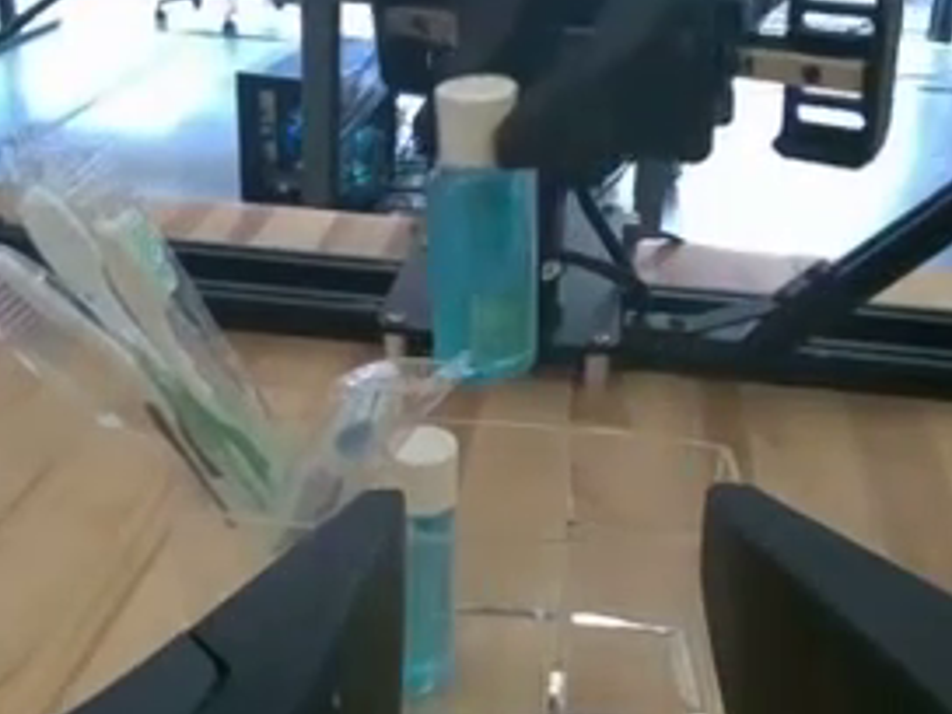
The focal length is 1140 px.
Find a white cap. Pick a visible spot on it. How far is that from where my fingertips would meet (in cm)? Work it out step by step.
Where the fingertips would meet: at (567, 517), depth ≈ 11.0 cm
White cap: at (474, 99), depth ≈ 32.2 cm
Forward = object depth − fingertip depth = 32.2 − 11.0 = 21.2 cm
Right of the fingertips ≈ -0.7 cm
Down from the fingertips ≈ -8.1 cm
Total distance = √(forward² + right² + down²) = √(21.2² + (-0.7)² + (-8.1)²) = 22.7 cm
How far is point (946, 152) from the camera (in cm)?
357.6
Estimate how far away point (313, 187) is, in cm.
201.5
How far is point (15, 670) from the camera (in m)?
0.39
